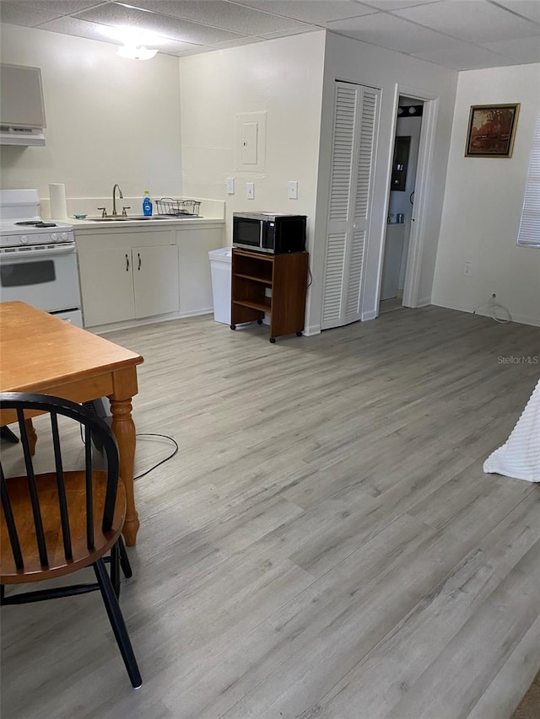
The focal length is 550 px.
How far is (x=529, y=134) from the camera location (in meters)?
4.94

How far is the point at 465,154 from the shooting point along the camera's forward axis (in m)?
5.43

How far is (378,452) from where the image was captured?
108 inches

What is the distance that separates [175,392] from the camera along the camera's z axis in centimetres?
341

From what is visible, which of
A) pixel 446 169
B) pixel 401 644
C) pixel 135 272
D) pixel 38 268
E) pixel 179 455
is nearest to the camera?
pixel 401 644

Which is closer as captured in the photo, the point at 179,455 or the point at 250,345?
the point at 179,455

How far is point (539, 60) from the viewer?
4641 mm

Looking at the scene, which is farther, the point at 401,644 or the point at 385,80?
the point at 385,80

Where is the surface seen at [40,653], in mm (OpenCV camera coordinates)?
(-660, 849, 1574)

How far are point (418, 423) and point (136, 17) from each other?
3.29 m

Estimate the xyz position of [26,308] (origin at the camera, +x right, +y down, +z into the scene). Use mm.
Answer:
(-998, -211, 2240)

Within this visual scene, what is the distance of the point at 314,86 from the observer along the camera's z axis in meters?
4.09

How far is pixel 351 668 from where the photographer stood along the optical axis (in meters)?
1.55

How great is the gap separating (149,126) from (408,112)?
2.69m

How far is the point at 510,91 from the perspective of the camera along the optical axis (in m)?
5.00

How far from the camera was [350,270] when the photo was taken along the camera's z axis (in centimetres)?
488

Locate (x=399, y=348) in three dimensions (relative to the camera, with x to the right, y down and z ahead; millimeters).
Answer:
(1050, -89, 4430)

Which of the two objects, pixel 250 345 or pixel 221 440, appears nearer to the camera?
pixel 221 440

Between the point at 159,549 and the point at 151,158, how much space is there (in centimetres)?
422

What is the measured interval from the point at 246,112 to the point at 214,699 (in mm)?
4403

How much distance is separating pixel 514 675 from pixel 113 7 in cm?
410

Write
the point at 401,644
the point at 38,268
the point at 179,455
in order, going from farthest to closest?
the point at 38,268
the point at 179,455
the point at 401,644

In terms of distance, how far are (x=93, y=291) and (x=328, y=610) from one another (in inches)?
133
